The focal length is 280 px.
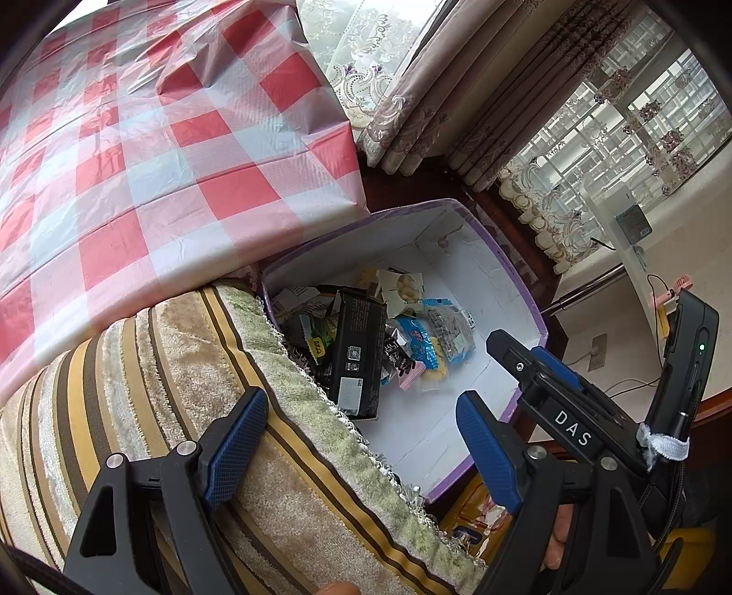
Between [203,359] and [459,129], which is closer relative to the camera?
[203,359]

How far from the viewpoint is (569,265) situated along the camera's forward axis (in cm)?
139.2

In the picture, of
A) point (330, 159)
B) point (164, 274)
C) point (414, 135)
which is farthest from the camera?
point (414, 135)

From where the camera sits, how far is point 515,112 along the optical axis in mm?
990

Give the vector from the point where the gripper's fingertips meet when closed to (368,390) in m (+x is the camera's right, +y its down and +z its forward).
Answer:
(0.008, 0.041, 0.151)

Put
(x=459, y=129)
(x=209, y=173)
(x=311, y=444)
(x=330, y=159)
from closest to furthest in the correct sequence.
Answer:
(x=311, y=444), (x=209, y=173), (x=330, y=159), (x=459, y=129)

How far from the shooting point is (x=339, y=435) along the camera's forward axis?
12.4 cm

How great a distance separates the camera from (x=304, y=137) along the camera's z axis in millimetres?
240

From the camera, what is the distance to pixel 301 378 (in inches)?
5.69

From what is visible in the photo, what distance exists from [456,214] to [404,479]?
36.3 cm

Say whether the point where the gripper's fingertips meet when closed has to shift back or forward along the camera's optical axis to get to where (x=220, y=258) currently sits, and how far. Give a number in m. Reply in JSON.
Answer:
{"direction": "forward", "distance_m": 0.041}

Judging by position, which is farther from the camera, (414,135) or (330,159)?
(414,135)

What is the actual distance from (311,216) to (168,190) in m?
0.125

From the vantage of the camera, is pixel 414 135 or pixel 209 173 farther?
pixel 414 135

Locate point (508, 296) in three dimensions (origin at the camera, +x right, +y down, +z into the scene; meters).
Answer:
(0.218, -0.029, 0.377)

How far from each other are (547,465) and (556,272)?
1.882 metres

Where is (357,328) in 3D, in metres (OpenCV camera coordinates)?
(-0.004, 0.012, 0.282)

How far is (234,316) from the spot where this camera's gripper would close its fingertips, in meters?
0.082

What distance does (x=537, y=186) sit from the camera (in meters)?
1.282

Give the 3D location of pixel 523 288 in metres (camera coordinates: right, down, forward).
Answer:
(0.232, -0.040, 0.355)

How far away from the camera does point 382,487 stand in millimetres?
111

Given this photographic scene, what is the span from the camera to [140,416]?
77mm

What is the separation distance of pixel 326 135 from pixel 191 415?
0.881 feet

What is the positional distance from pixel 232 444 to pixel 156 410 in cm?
3.8

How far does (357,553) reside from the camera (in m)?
0.082

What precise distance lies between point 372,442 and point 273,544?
0.801 feet

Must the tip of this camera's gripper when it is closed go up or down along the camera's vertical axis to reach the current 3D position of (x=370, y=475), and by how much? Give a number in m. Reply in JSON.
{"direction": "down", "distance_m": 0.038}
